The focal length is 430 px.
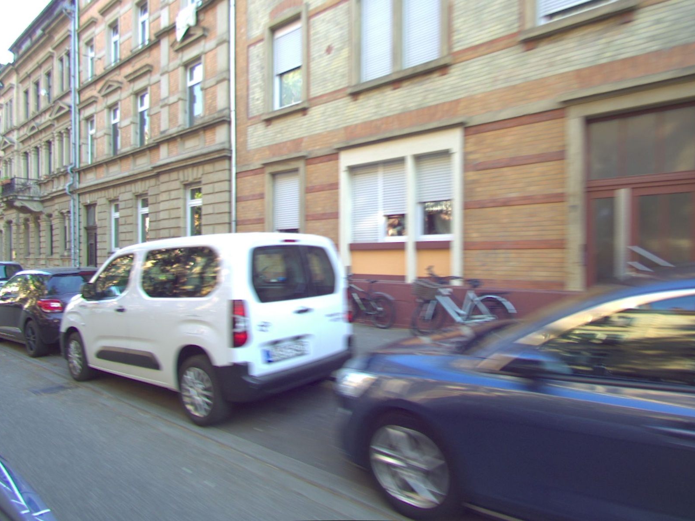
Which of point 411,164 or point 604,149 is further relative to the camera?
point 411,164

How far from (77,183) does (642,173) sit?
846 inches

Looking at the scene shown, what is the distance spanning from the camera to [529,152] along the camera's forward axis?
7259 millimetres

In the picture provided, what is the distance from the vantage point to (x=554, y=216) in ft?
22.9

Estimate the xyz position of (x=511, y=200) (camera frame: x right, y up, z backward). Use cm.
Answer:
(282, 100, -743)

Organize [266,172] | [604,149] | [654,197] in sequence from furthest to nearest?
[266,172]
[604,149]
[654,197]

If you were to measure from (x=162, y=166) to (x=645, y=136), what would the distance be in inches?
521

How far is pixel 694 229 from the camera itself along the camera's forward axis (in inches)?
238

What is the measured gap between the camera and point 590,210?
6795mm

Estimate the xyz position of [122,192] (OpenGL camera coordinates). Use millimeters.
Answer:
(-8765, 2586, -16912)

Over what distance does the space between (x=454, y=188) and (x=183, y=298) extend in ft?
18.1

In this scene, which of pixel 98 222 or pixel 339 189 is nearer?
pixel 339 189

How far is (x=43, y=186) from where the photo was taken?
22.7 m

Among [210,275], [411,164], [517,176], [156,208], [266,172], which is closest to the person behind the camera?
[210,275]

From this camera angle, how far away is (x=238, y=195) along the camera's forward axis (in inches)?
482

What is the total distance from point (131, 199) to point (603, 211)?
15.7 m

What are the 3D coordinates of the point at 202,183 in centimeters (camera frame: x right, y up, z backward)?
(-437, 227, -1308)

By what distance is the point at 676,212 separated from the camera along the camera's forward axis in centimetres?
616

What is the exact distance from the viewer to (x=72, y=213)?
19.8 m

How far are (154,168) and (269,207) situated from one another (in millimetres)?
5721

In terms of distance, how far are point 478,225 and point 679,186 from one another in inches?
115

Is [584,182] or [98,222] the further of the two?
[98,222]

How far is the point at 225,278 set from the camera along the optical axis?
384 cm
